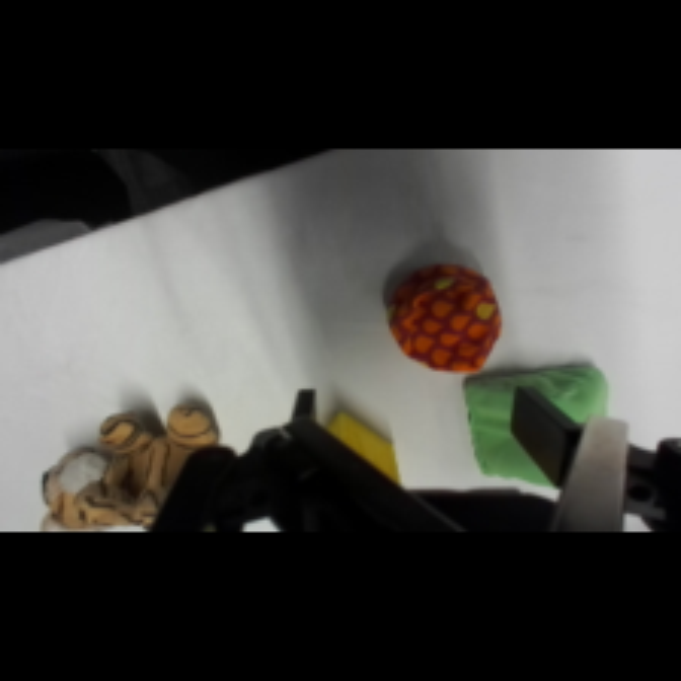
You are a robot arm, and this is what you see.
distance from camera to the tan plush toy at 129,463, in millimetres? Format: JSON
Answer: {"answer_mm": 278}
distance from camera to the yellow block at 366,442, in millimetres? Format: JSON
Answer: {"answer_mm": 283}
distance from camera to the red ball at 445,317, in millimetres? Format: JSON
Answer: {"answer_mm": 232}
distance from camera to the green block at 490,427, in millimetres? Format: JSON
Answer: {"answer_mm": 277}
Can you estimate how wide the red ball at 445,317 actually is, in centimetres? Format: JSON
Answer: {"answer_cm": 6.9}
